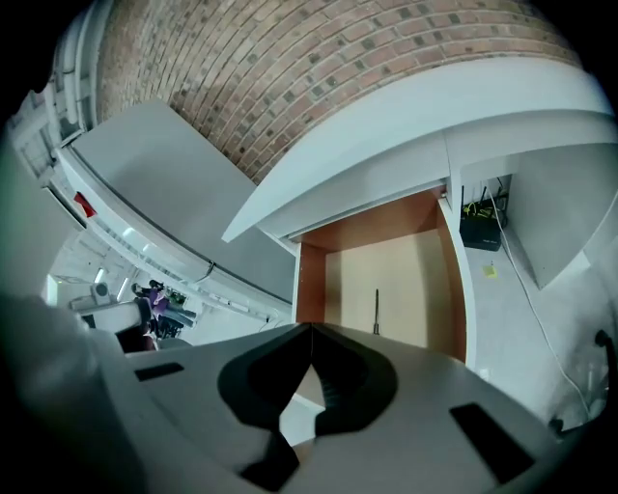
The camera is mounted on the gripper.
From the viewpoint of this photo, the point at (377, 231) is 266 millimetres away.
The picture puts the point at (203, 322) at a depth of 2016 millimetres.
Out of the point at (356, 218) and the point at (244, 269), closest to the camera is the point at (356, 218).
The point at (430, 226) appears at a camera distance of 231 millimetres.
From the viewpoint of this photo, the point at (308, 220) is 237 millimetres away.
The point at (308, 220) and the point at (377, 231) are 135 millimetres apart.
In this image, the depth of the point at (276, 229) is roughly 271 millimetres.
